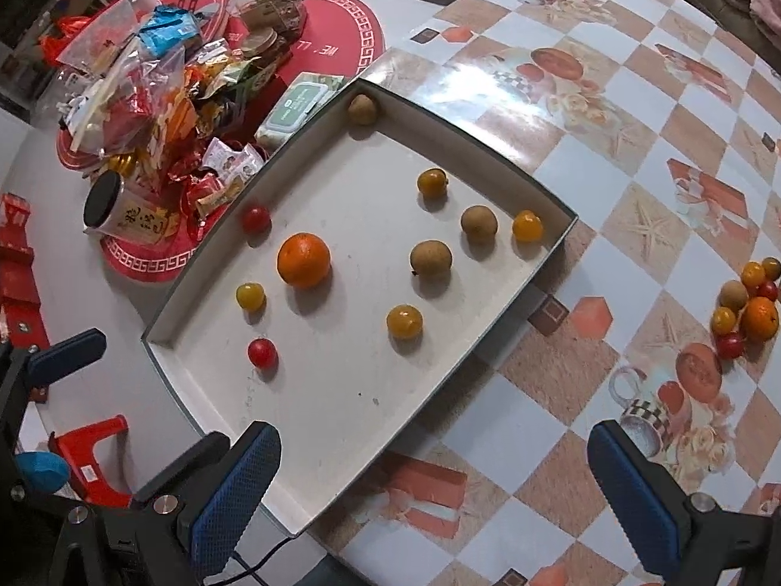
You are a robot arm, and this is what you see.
Q1. Would you mind estimating how wide the brown fruit seen at <479, 224> is?
A1. approx. 2.4 cm

Q2. How far does the camera sit from the brown fruit seen at <479, 224>?
A2. approx. 23.5 cm

Q3. Between the brown fruit seen at <479, 224> and the tray seen at <344, 388>, how far is it?
A3. approx. 14.4 cm

